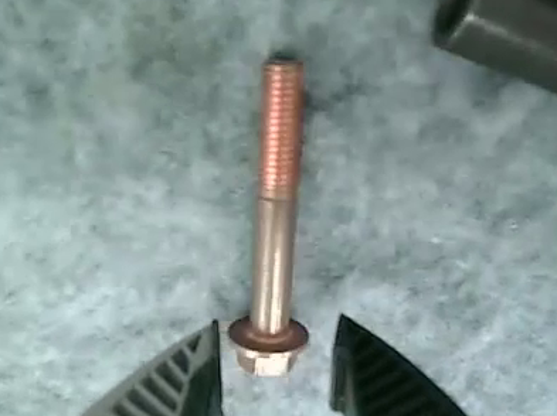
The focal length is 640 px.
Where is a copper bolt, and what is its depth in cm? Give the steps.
Position in the image: (274, 208)
Edges: (264, 64), (268, 375)
Size in the image = √((268 − 264)² + (375 − 64)²) = 311 px
True size ≈ 7.5 cm
Distance = focal length × true size ÷ size in the image = 640 × 7.5 ÷ 311 = 15.4 cm
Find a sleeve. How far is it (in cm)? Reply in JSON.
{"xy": [525, 30], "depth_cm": 13.0}
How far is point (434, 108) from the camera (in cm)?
14.7
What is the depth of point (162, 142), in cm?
14.5
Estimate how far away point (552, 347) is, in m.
0.181
